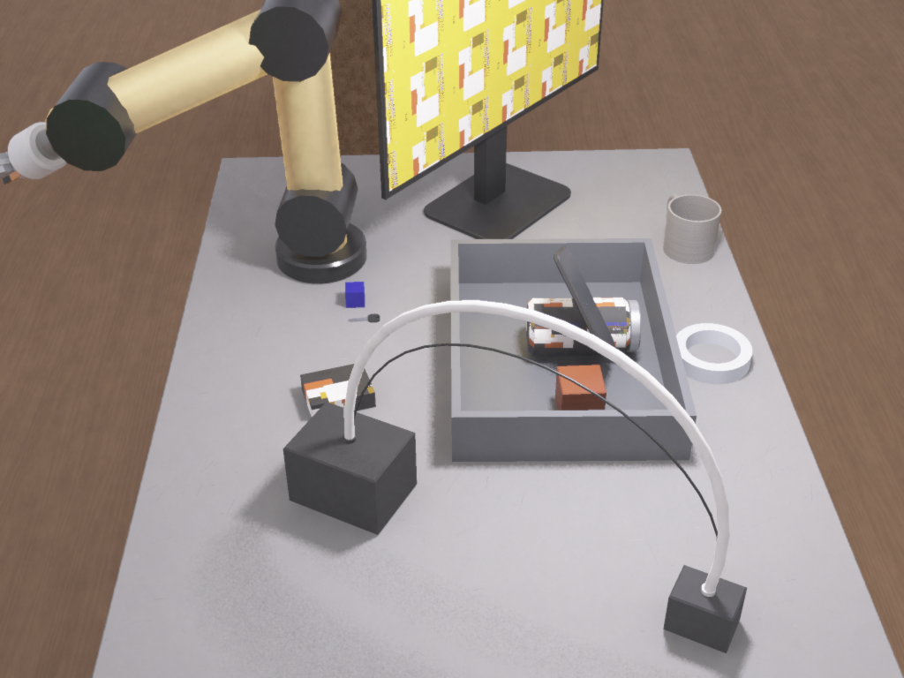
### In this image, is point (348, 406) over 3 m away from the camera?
no

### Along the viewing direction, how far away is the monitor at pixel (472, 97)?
1.78 m

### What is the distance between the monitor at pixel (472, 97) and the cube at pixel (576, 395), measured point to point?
0.54 m

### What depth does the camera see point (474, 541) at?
1.37 m

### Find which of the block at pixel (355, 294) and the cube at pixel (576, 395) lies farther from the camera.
the block

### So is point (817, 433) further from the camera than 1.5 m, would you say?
yes

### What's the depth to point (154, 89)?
1.56 m

